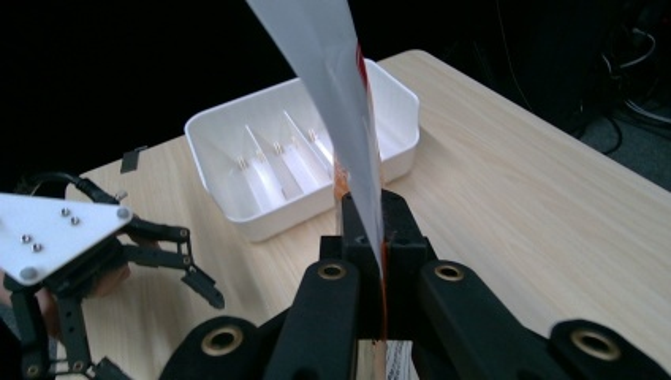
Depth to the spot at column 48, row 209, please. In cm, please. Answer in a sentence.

In camera coordinates, the spot at column 48, row 209 has a depth of 19.5 centimeters.

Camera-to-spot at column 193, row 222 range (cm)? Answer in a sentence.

The camera is separated from the spot at column 193, row 222 by 40.5 centimeters.

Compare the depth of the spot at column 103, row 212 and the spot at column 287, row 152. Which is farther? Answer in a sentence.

Depth comparison of the spot at column 103, row 212 and the spot at column 287, row 152: the farther is the spot at column 287, row 152.

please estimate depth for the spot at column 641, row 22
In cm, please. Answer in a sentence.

In camera coordinates, the spot at column 641, row 22 has a depth of 122.5 centimeters.

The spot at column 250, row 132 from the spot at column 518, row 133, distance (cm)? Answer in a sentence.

The distance of the spot at column 250, row 132 from the spot at column 518, row 133 is about 33.8 centimeters.

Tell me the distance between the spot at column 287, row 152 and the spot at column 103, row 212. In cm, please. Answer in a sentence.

A straight line from the spot at column 287, row 152 to the spot at column 103, row 212 would be 27.1 centimeters long.

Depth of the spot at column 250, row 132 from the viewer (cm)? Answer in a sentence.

Seen from the camera, the spot at column 250, row 132 lies at a depth of 41.2 centimeters.

